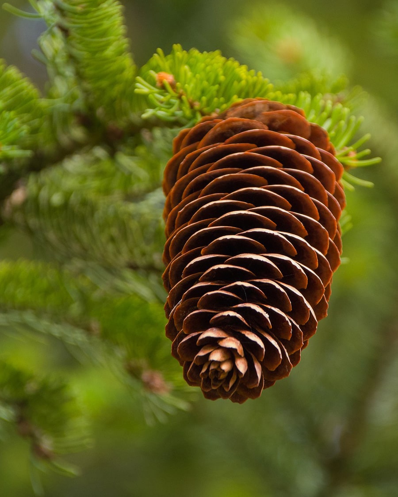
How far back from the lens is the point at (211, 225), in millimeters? Depth: 207mm.
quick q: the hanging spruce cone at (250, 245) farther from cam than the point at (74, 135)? no
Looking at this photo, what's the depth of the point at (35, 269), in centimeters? Roughly 26.6cm.
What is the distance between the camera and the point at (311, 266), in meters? The depth is 0.206m.
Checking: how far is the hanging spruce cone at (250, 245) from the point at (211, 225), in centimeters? I'd say 1.2cm.
